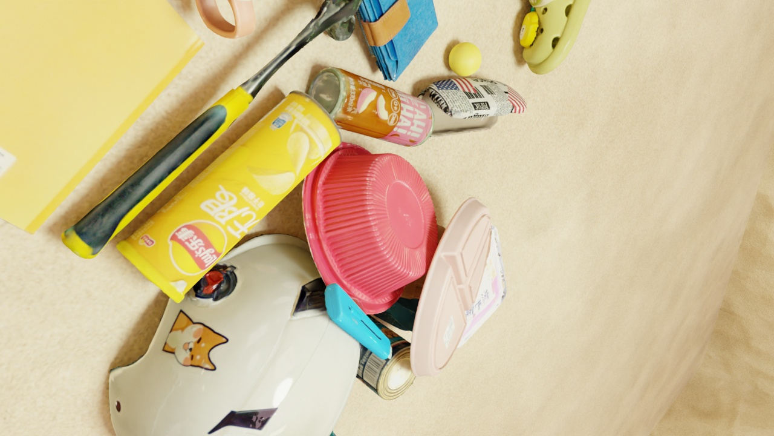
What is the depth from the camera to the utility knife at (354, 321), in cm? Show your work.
Edge pixels: (324, 291), (389, 358)
Real size across the view: about 9.5 cm
Apparent size = sqrt((389 - 324)^2 + (358 - 291)^2) = 93 px
Focal length: about 550 px
Distance from the camera = focal length * real size / apparent size = 550 * 9.5 / 93 = 56.2 cm
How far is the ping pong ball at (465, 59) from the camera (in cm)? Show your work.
Edge pixels: (464, 42), (464, 76)
Real size across the view: about 4.3 cm
Apparent size = 76 - 42 = 34 px
Distance from the camera = focal length * real size / apparent size = 550 * 4.3 / 34 = 69.6 cm
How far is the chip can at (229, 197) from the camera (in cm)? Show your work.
Edge pixels: (145, 276), (318, 105)
Real size across the view: about 22.2 cm
Apparent size = sqrt((318 - 145)^2 + (276 - 105)^2) = 243 px
Distance from the camera = focal length * real size / apparent size = 550 * 22.2 / 243 = 50.2 cm
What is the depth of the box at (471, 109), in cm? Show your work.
Edge pixels: (431, 110), (523, 98)
Real size across the view: about 11.6 cm
Apparent size = sqrt((523 - 431)^2 + (110 - 98)^2) = 93 px
Distance from the camera = focal length * real size / apparent size = 550 * 11.6 / 93 = 68.6 cm
